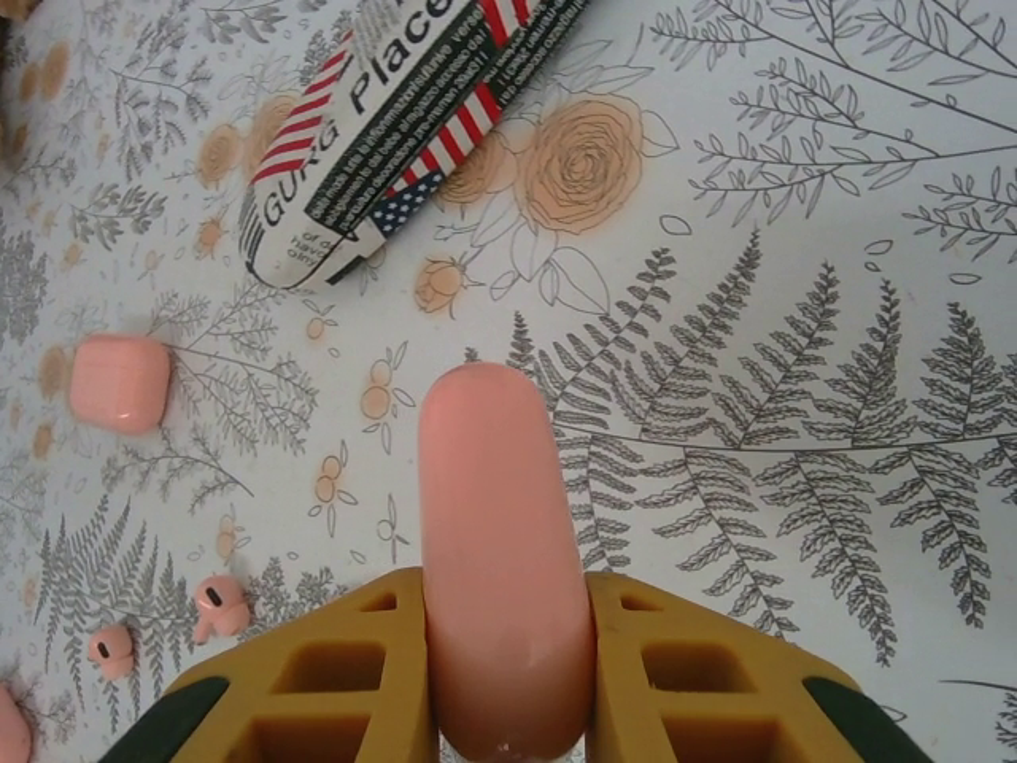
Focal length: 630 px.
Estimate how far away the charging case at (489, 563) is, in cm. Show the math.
Physical size ≈ 2.0 cm
Edges: (423, 567), (579, 558)
Size in pixels = √((579 - 423)² + (567 - 558)²) = 156 px
Depth = focal length · physical size / size in pixels = 630 · 2.0 / 156 = 8.1 cm
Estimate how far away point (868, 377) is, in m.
0.131
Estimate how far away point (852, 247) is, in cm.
13.6
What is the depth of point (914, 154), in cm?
13.1
